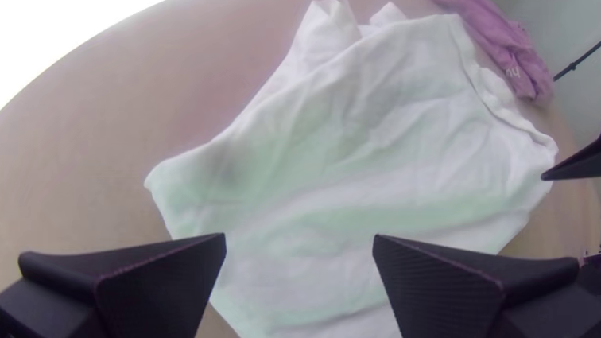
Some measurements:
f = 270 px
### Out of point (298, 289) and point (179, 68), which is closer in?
Point (298, 289)

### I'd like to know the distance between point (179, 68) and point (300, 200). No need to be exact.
Approx. 14 cm

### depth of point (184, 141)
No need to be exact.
Approx. 18 cm

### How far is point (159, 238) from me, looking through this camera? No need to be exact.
Approx. 15 cm

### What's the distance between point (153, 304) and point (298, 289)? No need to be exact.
Approx. 10 cm

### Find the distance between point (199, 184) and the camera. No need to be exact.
Approx. 14 cm

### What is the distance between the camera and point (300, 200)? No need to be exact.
Approx. 15 cm

